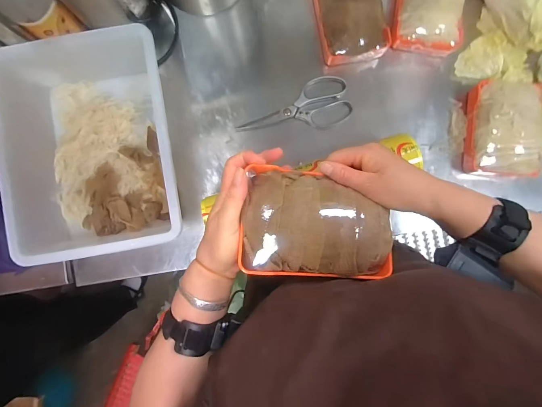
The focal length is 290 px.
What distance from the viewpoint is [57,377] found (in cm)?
105.7

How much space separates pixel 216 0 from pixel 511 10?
21.12 inches

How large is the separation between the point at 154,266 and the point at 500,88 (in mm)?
708

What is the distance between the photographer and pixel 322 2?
527 millimetres

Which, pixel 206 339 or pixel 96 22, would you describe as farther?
pixel 96 22

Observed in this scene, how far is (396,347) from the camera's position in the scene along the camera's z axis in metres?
0.216

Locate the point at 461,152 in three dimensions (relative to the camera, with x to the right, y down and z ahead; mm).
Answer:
(363, -97, 548)

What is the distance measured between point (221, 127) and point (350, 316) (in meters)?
0.421

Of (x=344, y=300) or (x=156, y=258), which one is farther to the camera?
(x=156, y=258)

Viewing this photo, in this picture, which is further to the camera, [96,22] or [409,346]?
[96,22]

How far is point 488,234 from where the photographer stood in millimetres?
285

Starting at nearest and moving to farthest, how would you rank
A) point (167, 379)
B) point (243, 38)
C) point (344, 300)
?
1. point (344, 300)
2. point (167, 379)
3. point (243, 38)

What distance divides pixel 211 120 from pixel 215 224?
328 mm

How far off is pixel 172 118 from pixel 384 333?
522mm

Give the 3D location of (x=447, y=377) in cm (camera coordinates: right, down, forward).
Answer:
(11.7, 11.6, 19.1)

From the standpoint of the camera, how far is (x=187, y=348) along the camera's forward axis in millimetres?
312

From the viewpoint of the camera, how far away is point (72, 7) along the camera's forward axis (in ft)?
1.573

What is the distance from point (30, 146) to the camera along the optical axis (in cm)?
50.9

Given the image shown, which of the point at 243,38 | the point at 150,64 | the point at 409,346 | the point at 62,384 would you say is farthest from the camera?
the point at 62,384

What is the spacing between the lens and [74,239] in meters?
0.552

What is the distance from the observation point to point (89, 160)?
529 millimetres

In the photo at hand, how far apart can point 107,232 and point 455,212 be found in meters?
0.536

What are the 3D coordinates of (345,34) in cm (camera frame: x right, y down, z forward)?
(13.5, -30.4, 51.7)
